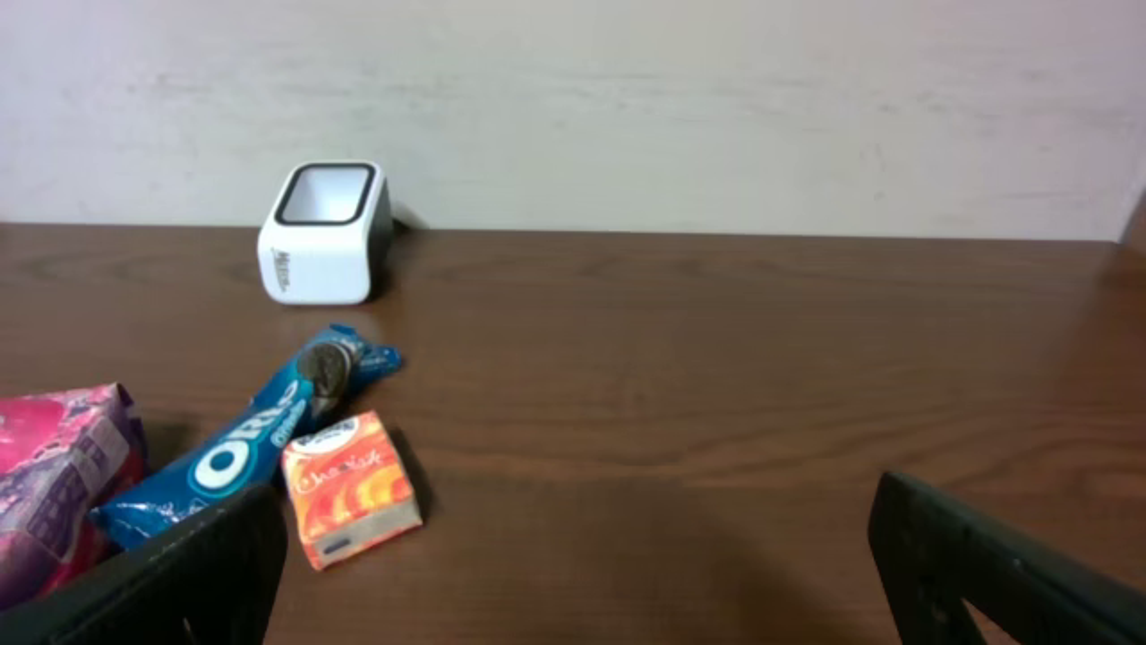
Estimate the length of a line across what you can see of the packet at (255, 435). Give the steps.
True size ≈ 16.9 cm
Opposite edges: (118, 543), (371, 346)
Apparent size = √((371 − 118)² + (543 − 346)²) = 321 px
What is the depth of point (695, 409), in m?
0.37
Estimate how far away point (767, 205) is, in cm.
58.6
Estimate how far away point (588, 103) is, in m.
0.54
